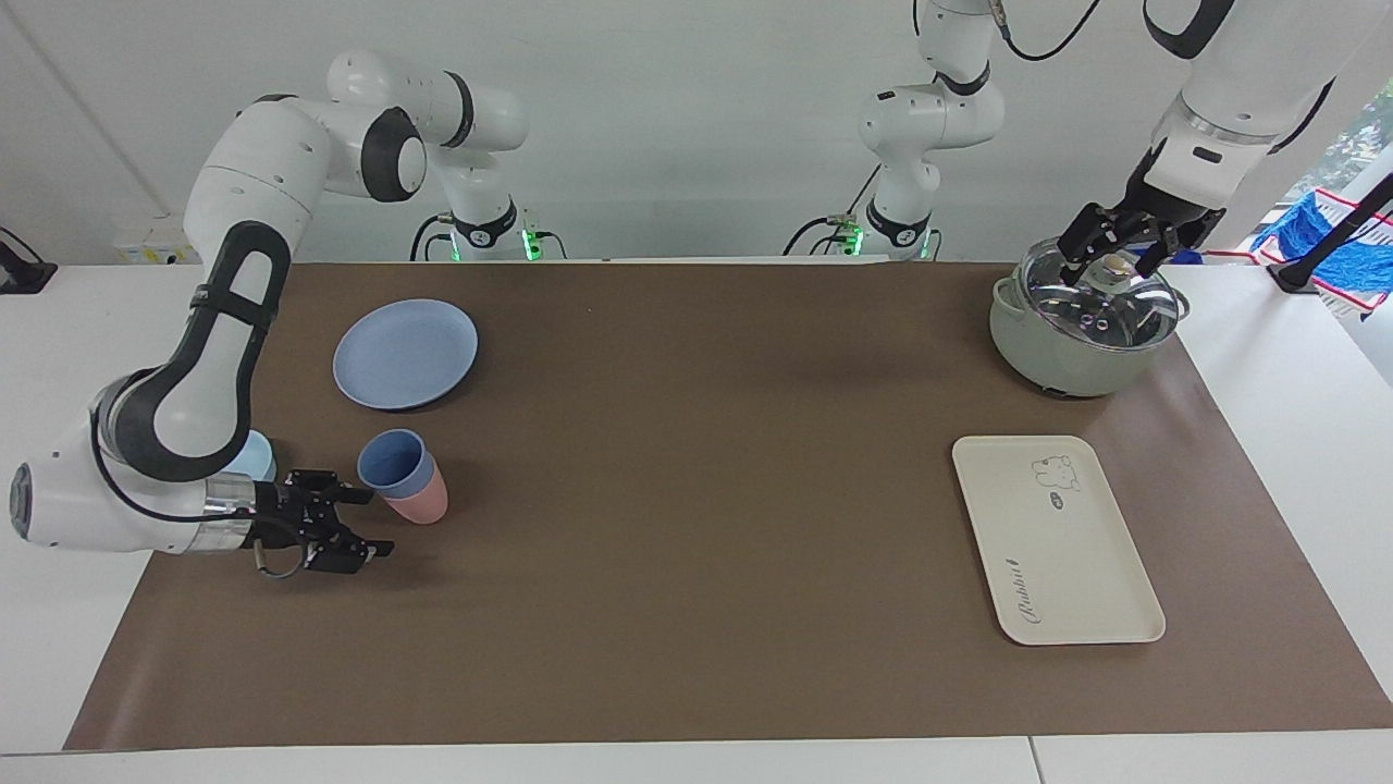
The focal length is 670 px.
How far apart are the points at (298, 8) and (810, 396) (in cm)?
137.3
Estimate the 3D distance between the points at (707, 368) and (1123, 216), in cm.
61.8
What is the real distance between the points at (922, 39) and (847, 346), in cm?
49.5
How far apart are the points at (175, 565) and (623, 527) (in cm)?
59.4
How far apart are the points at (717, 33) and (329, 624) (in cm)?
139.6
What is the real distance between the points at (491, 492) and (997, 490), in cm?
73.6
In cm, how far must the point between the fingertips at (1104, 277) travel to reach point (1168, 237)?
7.8
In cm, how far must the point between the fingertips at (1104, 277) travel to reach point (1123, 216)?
10.7
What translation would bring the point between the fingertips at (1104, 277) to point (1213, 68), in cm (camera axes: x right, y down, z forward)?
-3.5, -13.5, -20.4
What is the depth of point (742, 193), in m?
1.88
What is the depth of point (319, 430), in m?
1.02
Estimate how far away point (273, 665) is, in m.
0.82
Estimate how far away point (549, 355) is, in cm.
111.6
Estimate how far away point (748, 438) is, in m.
1.03
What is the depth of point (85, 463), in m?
0.61
